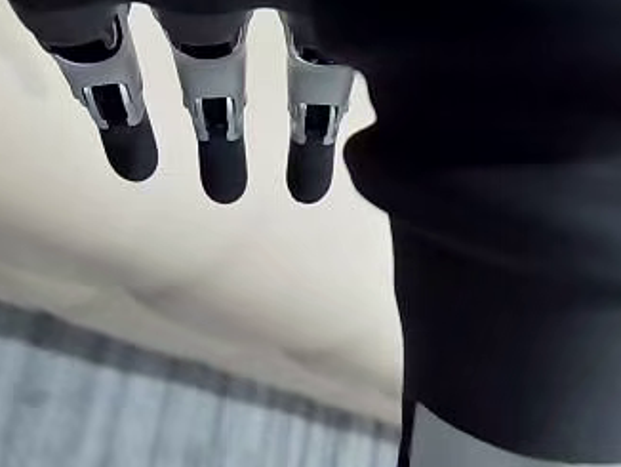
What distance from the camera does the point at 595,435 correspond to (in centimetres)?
6.0

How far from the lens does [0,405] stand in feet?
2.020

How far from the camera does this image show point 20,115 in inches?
11.44

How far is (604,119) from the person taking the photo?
49 millimetres

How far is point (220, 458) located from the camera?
32.26 inches

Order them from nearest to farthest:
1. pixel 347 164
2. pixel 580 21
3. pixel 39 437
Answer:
pixel 580 21 < pixel 347 164 < pixel 39 437

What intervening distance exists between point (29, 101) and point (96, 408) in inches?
19.79

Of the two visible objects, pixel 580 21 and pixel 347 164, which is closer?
pixel 580 21

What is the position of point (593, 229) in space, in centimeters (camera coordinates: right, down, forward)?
(2.5, 0.0, 5.1)

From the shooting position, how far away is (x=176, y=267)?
400 millimetres

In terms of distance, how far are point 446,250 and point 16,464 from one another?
695mm

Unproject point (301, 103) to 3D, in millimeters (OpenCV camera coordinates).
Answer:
(-2, -34, 158)

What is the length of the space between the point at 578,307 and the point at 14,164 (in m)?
0.308

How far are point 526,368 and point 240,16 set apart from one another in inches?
3.18

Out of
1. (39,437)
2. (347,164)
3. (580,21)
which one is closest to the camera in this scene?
(580,21)

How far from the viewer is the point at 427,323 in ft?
0.222

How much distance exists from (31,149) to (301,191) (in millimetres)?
177

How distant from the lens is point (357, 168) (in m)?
0.068

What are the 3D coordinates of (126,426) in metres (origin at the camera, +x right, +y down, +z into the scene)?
(-0.231, 0.243, 0.721)

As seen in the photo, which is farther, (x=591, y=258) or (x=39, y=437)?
(x=39, y=437)

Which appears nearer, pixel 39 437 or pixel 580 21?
pixel 580 21

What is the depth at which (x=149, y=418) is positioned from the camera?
0.746 m
